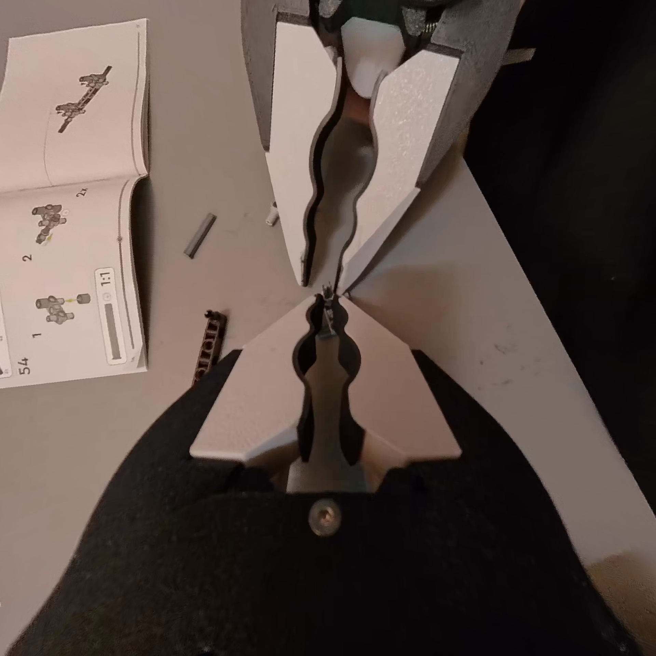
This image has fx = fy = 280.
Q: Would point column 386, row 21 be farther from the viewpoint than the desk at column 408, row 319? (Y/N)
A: N
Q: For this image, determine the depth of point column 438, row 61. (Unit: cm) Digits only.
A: 9.6
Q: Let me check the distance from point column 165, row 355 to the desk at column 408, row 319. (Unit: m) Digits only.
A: 0.142
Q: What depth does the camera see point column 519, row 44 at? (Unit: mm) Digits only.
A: 167
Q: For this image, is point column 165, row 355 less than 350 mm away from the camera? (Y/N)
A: Y
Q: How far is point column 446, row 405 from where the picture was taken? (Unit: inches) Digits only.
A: 3.0
